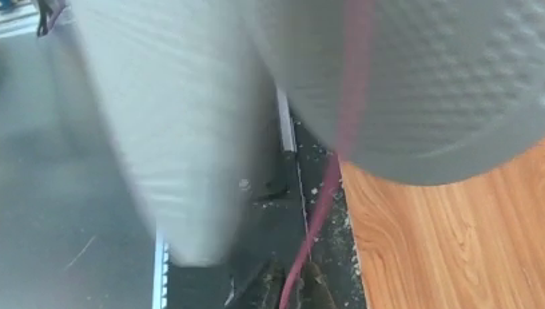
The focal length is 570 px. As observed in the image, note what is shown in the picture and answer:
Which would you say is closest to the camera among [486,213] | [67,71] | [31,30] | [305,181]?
[486,213]

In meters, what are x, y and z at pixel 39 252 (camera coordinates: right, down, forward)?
(-0.207, 0.088, 0.517)

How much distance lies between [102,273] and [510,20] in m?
0.447

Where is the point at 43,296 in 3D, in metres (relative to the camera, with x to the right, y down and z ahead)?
(-0.192, 0.119, 0.483)

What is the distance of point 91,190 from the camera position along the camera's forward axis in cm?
55.3

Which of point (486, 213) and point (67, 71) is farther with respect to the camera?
point (67, 71)

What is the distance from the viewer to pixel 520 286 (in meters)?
0.392

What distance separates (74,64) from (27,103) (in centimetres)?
7.1

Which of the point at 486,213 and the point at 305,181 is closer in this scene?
the point at 486,213

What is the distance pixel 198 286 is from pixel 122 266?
7.5 centimetres

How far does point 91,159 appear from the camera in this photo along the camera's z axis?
1.909 feet

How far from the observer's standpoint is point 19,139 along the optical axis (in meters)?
0.628

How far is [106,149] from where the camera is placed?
0.587 metres

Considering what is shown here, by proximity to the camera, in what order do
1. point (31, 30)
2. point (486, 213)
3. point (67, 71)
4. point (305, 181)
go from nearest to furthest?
point (486, 213)
point (305, 181)
point (67, 71)
point (31, 30)

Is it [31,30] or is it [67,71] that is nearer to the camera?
[67,71]

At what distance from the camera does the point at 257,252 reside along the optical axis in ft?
1.518

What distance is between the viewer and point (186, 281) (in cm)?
45.9

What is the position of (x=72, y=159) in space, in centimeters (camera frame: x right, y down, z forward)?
(-19.9, 0.6, 58.8)

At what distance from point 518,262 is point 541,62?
1.156 ft

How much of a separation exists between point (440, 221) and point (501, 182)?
62mm

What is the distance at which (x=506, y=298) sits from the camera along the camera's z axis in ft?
1.276

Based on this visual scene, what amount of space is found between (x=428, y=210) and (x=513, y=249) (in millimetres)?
72

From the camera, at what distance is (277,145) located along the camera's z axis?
53.7cm
